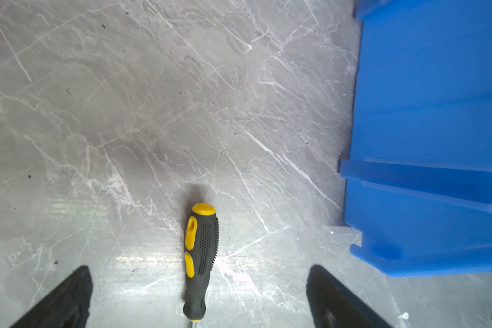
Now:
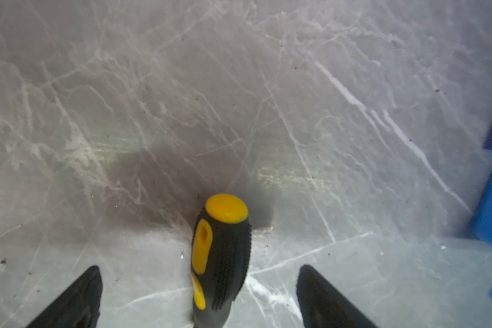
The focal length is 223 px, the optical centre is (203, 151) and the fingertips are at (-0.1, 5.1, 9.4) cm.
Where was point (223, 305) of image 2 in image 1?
[205, 270]
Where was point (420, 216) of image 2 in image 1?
[314, 213]
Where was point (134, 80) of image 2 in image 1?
[150, 142]
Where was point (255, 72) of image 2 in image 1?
[215, 136]
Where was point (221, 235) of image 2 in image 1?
[202, 223]
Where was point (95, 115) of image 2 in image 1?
[127, 162]
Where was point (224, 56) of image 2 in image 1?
[198, 129]
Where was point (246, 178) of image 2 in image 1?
[214, 194]
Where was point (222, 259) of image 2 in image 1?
[203, 239]
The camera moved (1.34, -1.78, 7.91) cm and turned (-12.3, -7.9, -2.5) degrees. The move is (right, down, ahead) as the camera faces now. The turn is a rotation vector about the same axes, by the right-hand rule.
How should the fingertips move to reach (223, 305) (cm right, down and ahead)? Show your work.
Match in image 1: (205, 270)
Lens distortion: small
With the camera's turn undone = (205, 270) rotated by (12.3, 7.9, 2.5) degrees = (231, 215)
Shift in y = 215 − 305 = -90 px
Pixels from centre = 215 − 151 = 64 px
Depth = (focal length × move down − pixels from centre × move ahead) ÷ shift = (223 × (-1.78) − 64 × 7.91) ÷ (-90) = (-396.94 − 506.24) ÷ (-90) = -903.18 ÷ (-90) = 10.0 cm
Right of the camera ≈ 0.9 cm
Down from the camera ≈ 6.4 cm
From the fingertips = (right, down, depth) − fingertips = (0.9, 6.4, 10.0) − (-0.1, 5.1, 9.4) = (1.0, 1.3, 0.6) cm
Between the fingers? maybe
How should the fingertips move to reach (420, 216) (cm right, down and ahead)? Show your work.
Match in image 1: (314, 213)
Lens distortion: small
With the camera's turn undone = (314, 213) rotated by (12.3, 7.9, 2.5) degrees = (348, 172)
Shift in x = 348 − 420 = -72 px
Pixels from centre = 348 − 203 = 145 px
Depth = (focal length × move right − pixels from centre × move ahead) ÷ shift = (223 × 1.34 − 145 × 7.91) ÷ (-72) = (298.82 − 1146.95) ÷ (-72) = -848.13 ÷ (-72) = 11.8 cm
Right of the camera ≈ 11.5 cm
Down from the camera ≈ 3.2 cm
From the fingertips = (right, down, depth) − fingertips = (11.5, 3.2, 11.8) − (-0.1, 5.1, 9.4) = (11.6, -1.9, 2.4) cm
Between the fingers? no
